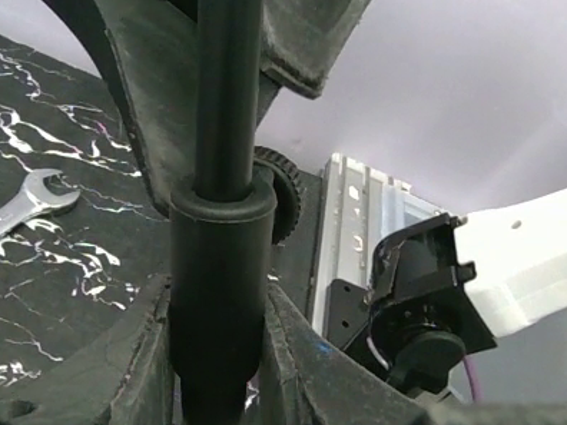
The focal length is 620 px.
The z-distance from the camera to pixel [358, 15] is 13.1 centimeters.
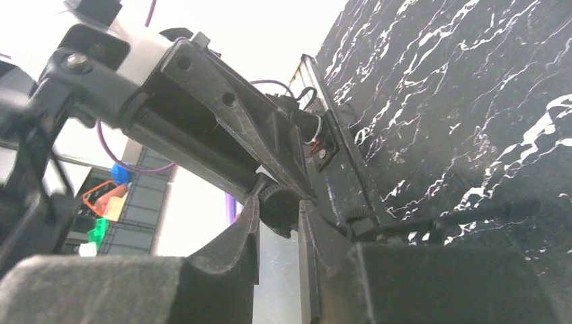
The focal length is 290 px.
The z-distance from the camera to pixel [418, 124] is 38.4 centimeters.
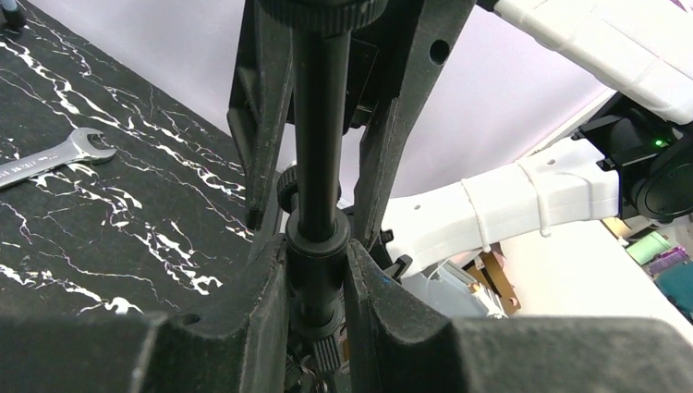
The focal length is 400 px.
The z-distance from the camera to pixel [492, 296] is 89.7 centimeters.
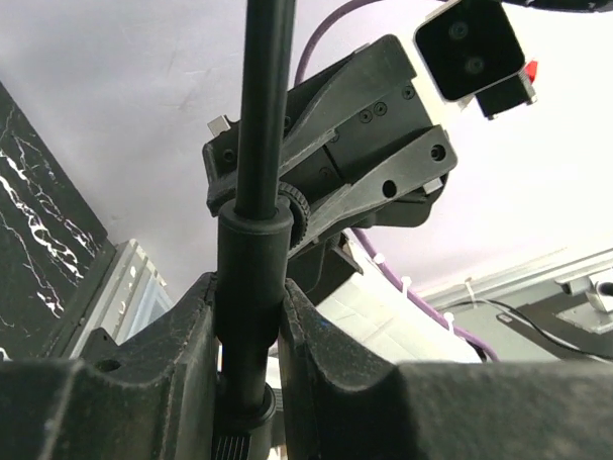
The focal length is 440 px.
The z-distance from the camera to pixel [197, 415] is 9.0 centimeters.
